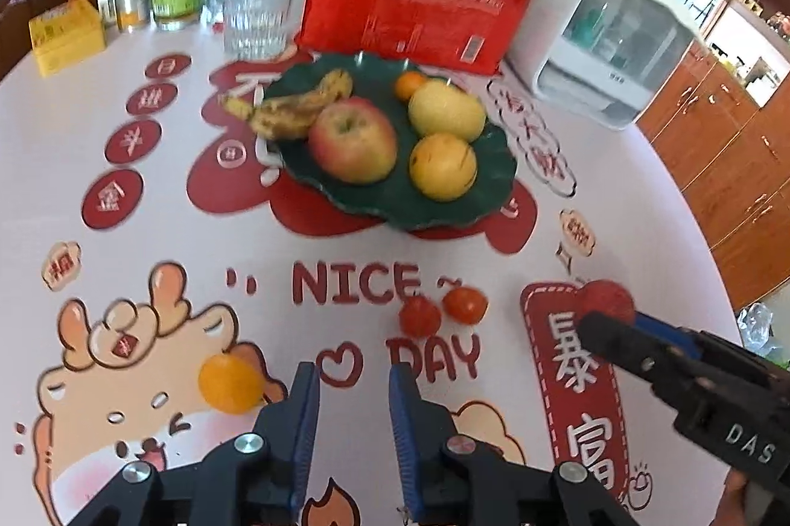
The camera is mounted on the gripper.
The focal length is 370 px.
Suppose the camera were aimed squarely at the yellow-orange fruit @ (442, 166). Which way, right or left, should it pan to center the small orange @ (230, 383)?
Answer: Left
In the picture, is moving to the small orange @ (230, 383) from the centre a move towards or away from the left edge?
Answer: Towards
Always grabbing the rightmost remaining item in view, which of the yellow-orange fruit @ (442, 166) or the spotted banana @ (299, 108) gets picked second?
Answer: The spotted banana
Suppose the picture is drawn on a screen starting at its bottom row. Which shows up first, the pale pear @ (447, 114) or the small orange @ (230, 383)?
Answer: The small orange
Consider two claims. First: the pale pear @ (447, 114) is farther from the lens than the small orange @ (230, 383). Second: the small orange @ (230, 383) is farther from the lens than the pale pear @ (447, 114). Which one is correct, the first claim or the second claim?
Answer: The first claim
